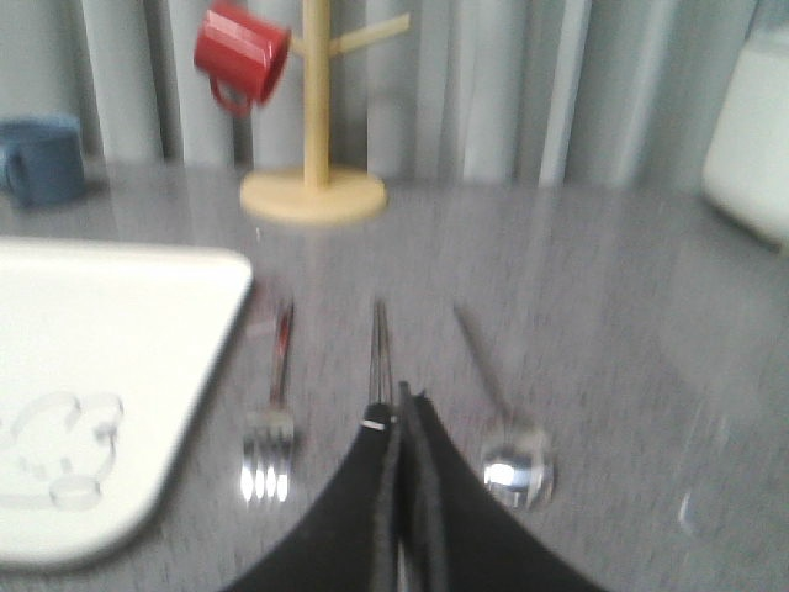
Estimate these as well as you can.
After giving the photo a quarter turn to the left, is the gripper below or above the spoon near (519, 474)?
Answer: below
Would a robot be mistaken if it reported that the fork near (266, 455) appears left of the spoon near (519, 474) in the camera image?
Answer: no
